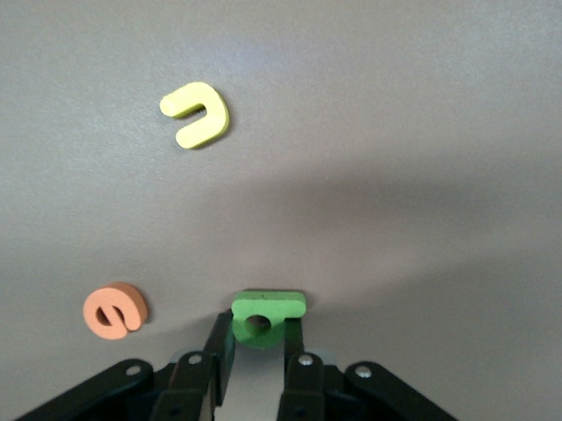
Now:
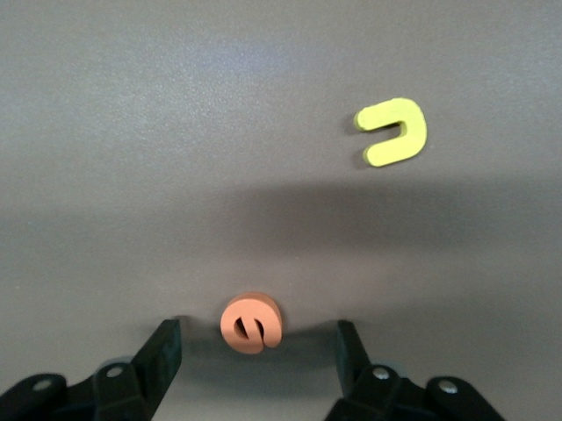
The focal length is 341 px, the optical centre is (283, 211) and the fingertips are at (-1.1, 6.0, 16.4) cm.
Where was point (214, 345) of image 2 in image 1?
[81, 334]
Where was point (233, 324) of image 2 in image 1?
[94, 314]
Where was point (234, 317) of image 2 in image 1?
[95, 306]
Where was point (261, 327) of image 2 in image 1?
[121, 313]
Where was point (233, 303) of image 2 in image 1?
[91, 294]
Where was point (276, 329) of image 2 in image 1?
[134, 313]
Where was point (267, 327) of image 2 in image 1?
[126, 312]
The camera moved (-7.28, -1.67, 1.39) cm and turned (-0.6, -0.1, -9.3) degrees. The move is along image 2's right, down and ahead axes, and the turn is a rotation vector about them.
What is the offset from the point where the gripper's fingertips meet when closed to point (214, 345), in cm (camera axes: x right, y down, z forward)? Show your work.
In image 1: (81, 334)
Lens distortion: small
Corrected for the turn = (81, 334) rotated by (0.6, 0.1, 9.3) degrees = (66, 296)
Shift in x = 66 − 214 = -148 px
Pixels from centre = 66 − 283 = -217 px
Depth = (focal length × move right − pixels from centre × move ahead) ÷ shift = (341 × (-7.28) − (-217) × 1.39) ÷ (-148) = (-2482.48 − (-301.63)) ÷ (-148) = -2180.85 ÷ (-148) = 14.7 cm
Right of the camera = (x − centre x) × depth ÷ focal length = (214 − 283) × 14.7 ÷ 341 = -3.0 cm
Down from the camera = (y − centre y) × depth ÷ focal length = (345 − 211) × 14.7 ÷ 341 = 5.8 cm
Offset = (right, down, depth) − fingertips = (-3.0, 5.8, 14.7) − (-1.1, 6.0, 16.4) = (-1.9, -0.2, -1.7) cm
Is that point where the fingertips would close? yes
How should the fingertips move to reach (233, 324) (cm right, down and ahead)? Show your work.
In image 1: (94, 314)
Lens distortion: small
Corrected for the turn = (94, 314) rotated by (0.6, 0.1, 9.3) degrees = (81, 278)
Shift in x = 81 − 233 = -152 px
Pixels from centre = 81 − 283 = -202 px
Depth = (focal length × move right − pixels from centre × move ahead) ÷ shift = (341 × (-7.28) − (-202) × 1.39) ÷ (-152) = (-2482.48 − (-280.78)) ÷ (-152) = -2201.7 ÷ (-152) = 14.5 cm
Right of the camera = (x − centre x) × depth ÷ focal length = (233 − 283) × 14.5 ÷ 341 = -2.1 cm
Down from the camera = (y − centre y) × depth ÷ focal length = (324 − 211) × 14.5 ÷ 341 = 4.8 cm
Offset = (right, down, depth) − fingertips = (-2.1, 4.8, 14.5) − (-1.1, 6.0, 16.4) = (-1.0, -1.2, -1.9) cm
Is that point where the fingertips would close? maybe
